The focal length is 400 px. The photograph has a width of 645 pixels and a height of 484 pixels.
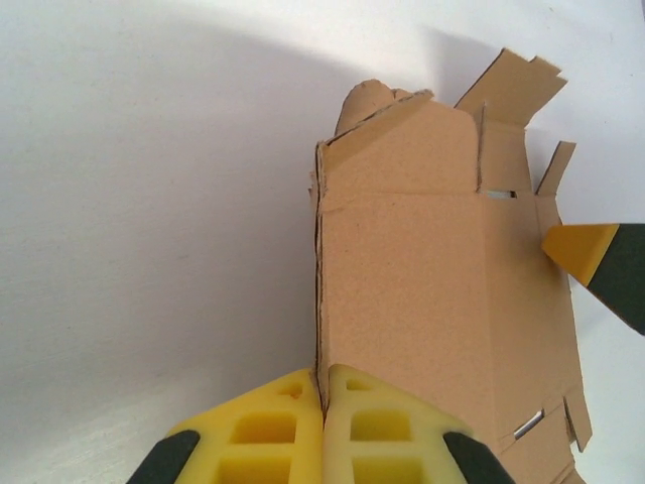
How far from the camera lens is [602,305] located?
0.349m

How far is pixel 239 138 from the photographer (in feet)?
0.482

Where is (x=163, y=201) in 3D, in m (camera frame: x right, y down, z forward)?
(-0.050, -0.013, 0.128)

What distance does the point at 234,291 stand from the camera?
0.140 metres

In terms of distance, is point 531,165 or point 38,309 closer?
point 38,309

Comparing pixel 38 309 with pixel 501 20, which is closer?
pixel 38 309

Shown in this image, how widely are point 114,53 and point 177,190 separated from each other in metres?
0.046

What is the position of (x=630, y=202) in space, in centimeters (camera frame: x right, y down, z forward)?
(34.4, -4.4, 43.2)

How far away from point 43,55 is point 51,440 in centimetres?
10.6

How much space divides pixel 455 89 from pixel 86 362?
234 mm

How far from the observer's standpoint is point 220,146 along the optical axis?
142 millimetres

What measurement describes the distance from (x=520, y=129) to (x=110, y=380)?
283 millimetres

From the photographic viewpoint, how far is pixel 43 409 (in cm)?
10.4

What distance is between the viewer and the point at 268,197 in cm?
15.2

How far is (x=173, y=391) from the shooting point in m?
0.124

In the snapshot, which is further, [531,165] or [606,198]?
[606,198]

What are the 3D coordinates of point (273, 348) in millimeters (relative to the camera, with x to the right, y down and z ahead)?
(-17, 40, 147)

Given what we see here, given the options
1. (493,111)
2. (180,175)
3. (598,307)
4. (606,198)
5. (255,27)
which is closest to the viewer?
(180,175)

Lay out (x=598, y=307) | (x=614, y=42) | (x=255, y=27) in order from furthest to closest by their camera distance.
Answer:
(x=614, y=42), (x=598, y=307), (x=255, y=27)

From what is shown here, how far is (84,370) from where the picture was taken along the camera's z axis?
4.33 inches

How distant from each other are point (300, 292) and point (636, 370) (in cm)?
41.1

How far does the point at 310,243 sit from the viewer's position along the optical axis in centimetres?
16.2
